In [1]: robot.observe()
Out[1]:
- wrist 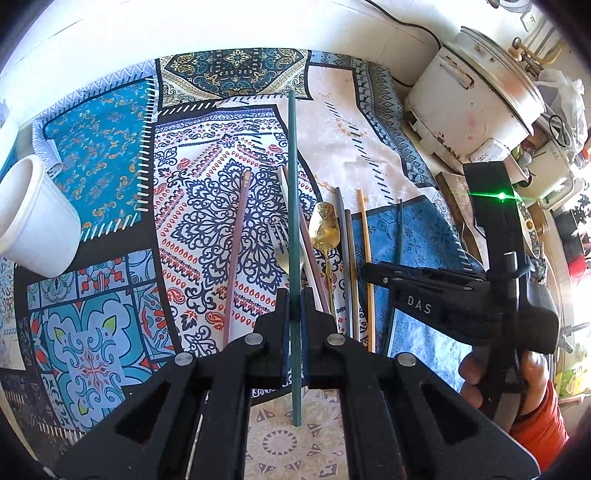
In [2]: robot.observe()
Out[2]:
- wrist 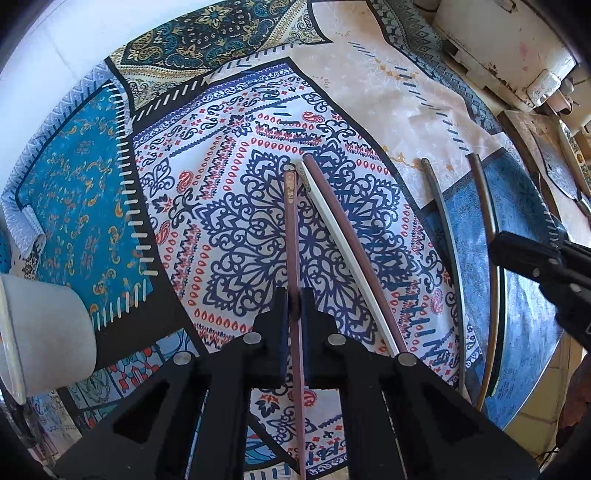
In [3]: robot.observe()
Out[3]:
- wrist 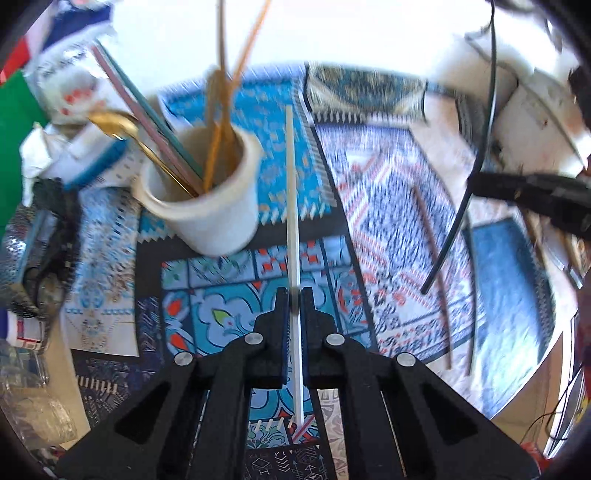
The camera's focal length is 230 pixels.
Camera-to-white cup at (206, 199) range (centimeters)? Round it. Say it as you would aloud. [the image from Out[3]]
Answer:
fourteen centimetres
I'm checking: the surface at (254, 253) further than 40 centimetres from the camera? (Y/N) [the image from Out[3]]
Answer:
N
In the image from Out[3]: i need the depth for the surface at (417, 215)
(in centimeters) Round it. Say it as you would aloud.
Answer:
twenty-five centimetres
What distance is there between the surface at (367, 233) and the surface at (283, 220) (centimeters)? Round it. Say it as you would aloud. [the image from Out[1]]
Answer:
nine centimetres
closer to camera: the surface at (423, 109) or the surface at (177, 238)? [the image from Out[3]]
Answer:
the surface at (177, 238)
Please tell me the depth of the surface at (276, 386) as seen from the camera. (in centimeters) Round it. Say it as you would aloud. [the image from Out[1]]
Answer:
seven centimetres
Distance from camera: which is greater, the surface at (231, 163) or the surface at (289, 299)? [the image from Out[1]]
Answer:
the surface at (231, 163)
